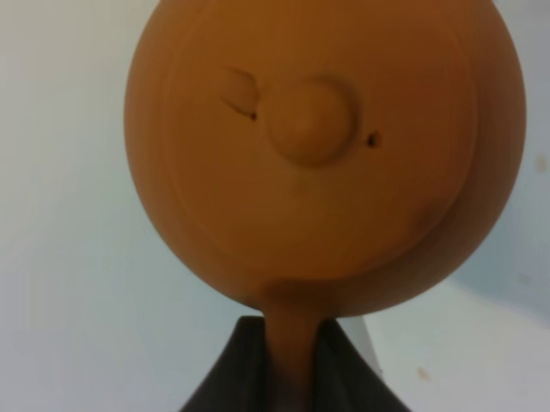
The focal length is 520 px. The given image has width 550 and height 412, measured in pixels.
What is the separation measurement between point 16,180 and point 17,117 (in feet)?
0.11

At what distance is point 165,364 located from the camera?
31.0 cm

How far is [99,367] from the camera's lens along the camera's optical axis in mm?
308

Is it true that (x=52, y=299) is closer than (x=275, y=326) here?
No

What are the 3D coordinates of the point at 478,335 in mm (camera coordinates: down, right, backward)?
(58, 90, -232)

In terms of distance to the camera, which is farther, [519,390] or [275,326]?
[519,390]

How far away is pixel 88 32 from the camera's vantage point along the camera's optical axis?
0.835 feet

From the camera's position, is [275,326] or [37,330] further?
[37,330]

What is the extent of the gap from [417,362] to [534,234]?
4.21 inches

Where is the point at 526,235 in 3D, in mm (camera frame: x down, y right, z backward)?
(12, 94, -198)

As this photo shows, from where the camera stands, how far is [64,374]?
30.8 cm

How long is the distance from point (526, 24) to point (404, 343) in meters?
0.17

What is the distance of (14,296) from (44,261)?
28 millimetres

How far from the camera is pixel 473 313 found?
23.2cm

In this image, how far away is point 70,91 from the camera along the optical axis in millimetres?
261

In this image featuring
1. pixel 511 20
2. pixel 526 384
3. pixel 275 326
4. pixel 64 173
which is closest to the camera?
pixel 275 326

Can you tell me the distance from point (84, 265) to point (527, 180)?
223 millimetres

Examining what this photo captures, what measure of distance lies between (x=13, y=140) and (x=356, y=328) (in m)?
0.21

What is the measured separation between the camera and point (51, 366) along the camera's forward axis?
306 millimetres

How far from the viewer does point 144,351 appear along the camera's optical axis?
30.8 centimetres

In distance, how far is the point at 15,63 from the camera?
0.838 ft

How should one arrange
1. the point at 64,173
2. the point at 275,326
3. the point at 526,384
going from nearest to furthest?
the point at 275,326
the point at 526,384
the point at 64,173

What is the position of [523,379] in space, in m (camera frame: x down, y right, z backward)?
(0.073, 0.104, -0.219)
